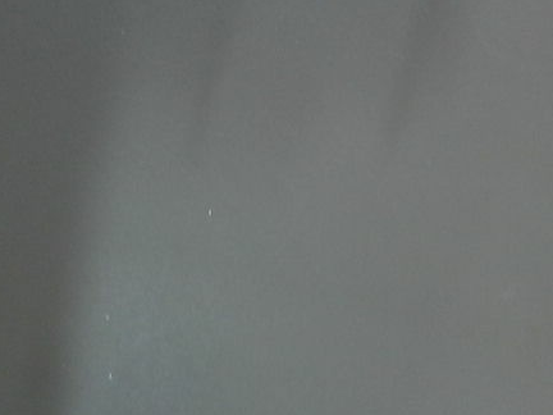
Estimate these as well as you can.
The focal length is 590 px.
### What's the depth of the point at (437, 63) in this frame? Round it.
30 cm

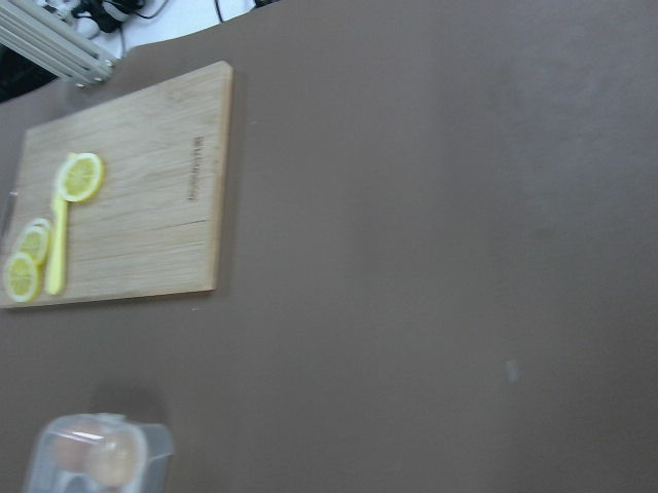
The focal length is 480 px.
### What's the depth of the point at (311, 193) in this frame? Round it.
42 cm

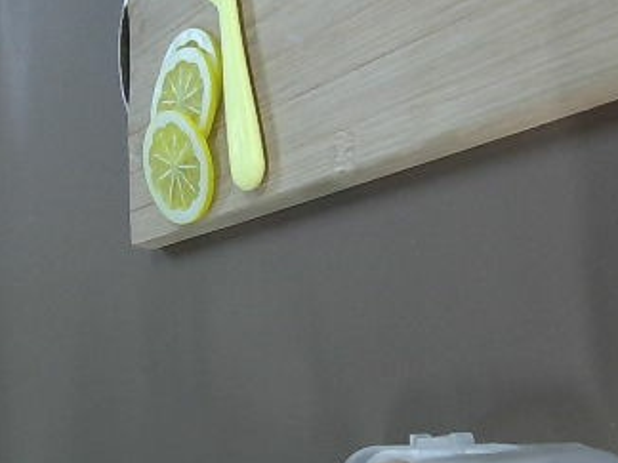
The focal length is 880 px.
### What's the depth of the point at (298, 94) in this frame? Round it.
39 cm

